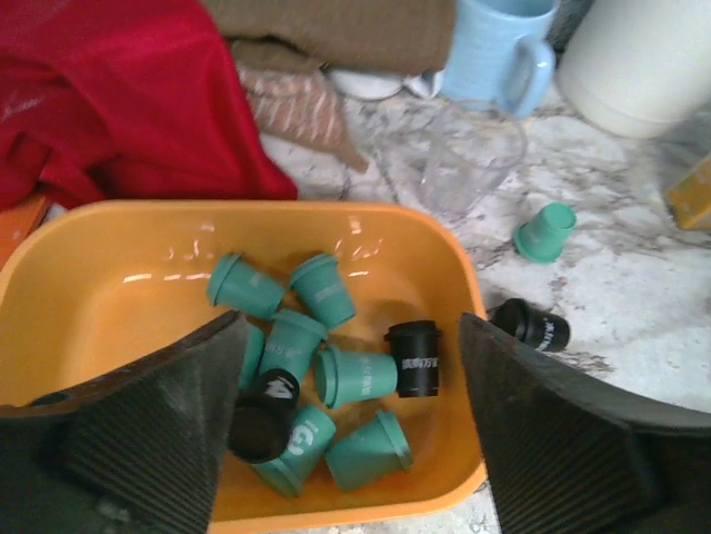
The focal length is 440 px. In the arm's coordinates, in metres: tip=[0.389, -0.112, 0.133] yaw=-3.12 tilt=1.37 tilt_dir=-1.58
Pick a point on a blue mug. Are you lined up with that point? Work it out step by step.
Blue mug: pixel (502, 60)
Spot straight below the gripper: (316, 391)
Error right in the image ≈ 0.137 m
Error up in the image ≈ 0.257 m
Image right, in the arm's axes = (cos(yaw), sin(yaw)) = (cos(-3.12), sin(-3.12)) = (-1.000, -0.022)
Image up, in the arm's axes = (-sin(yaw), cos(yaw)) = (0.022, -1.000)
Move = error right × image right + error up × image up = 0.137 × (-1.000, -0.022) + 0.257 × (0.022, -1.000) = (-0.131, -0.260) m
New position = tip + move = (0.389, -0.112) + (-0.131, -0.260) = (0.258, -0.372) m
Distance to move = √((-0.131)² + (-0.260)²) = 0.291 m
Lined up (within 0.02 m)? 0.291 ≥ 0.02, so no
